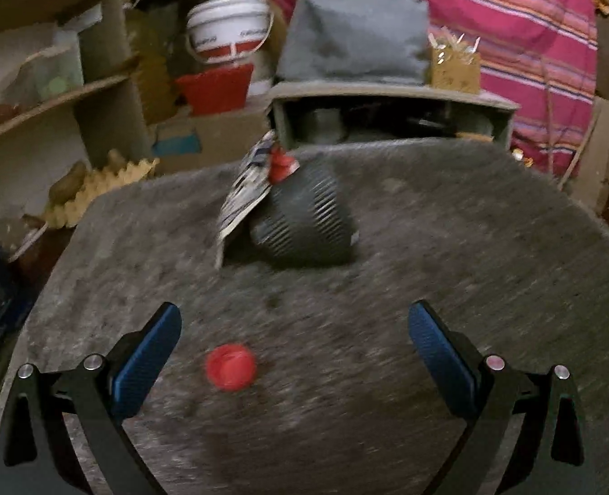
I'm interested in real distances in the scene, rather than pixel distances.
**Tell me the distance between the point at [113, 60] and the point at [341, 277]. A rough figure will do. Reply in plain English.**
Roughly 76 cm in a straight line.

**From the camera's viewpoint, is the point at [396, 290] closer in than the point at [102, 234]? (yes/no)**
Yes.

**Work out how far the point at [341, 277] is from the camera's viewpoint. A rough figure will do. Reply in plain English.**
Roughly 22 cm from the viewpoint.

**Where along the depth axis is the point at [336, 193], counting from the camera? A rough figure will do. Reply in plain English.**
That's 20 cm.

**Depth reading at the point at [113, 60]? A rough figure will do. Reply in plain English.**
I'd estimate 47 cm.

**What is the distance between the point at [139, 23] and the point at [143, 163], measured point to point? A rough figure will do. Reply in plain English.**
Straight line: 45 cm.

